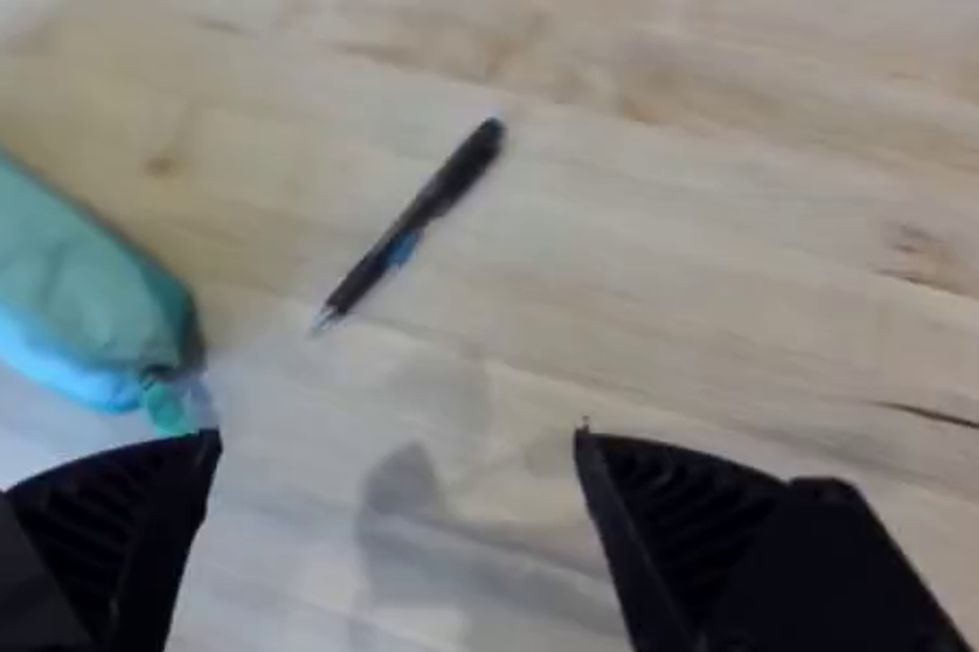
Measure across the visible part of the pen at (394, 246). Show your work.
Real size ≈ 13.9 cm
Endpoints: (323, 327), (502, 124)
Apparent size = √((502 - 323)² + (327 - 124)²) = 271 px
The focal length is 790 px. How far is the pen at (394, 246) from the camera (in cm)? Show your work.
Depth = focal length · real size / apparent size = 790 · 13.9 / 271 = 40.5 cm
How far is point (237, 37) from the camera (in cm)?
43.4
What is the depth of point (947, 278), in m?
0.375
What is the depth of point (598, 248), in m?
0.399
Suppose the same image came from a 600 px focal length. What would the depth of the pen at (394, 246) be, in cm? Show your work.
Depth = focal length · real size / apparent size = 600 · 13.9 / 271 = 30.8 cm
